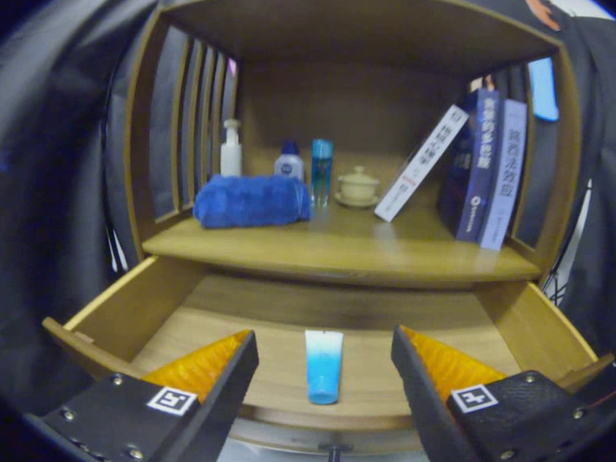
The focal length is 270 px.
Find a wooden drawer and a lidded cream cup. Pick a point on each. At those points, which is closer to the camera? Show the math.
Wooden drawer: pixel (127, 311), depth ≈ 23.5 cm
Lidded cream cup: pixel (358, 185), depth ≈ 51.2 cm
Comparison: 23.5 < 51.2
Closer to the camera: wooden drawer
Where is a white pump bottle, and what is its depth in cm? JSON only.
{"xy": [231, 149], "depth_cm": 49.2}
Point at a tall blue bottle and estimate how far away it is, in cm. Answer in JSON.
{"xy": [322, 169], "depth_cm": 52.4}
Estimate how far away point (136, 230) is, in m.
0.274
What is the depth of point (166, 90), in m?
0.518
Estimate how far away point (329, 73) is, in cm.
50.2
